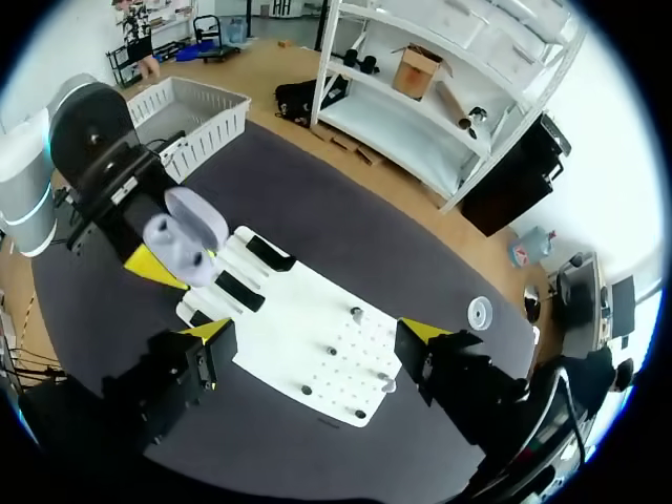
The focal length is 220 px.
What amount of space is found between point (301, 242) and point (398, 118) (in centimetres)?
170.7

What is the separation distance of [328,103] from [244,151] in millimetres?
1428

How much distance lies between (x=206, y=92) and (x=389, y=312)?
0.566 m

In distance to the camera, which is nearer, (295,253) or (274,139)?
(295,253)

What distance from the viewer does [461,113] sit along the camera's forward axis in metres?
0.859

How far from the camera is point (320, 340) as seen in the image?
25.9 cm

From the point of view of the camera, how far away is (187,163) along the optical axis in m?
0.311

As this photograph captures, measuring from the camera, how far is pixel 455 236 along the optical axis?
4.390 feet

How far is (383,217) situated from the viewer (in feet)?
1.165

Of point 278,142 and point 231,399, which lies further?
point 278,142

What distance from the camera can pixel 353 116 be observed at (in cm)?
142.8

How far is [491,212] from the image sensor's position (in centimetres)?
122.6

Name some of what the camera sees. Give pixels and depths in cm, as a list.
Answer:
- case (185, 236): 9.9 cm
- board (305, 327): 26.2 cm

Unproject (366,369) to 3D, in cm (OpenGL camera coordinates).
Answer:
(5.7, -16.1, -25.2)

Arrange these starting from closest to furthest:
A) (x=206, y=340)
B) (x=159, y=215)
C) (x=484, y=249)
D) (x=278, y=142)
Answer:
(x=206, y=340), (x=159, y=215), (x=278, y=142), (x=484, y=249)

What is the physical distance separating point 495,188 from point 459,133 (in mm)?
510

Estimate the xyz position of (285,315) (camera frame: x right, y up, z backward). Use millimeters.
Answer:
(-47, -87, -264)

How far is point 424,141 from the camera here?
1450 millimetres
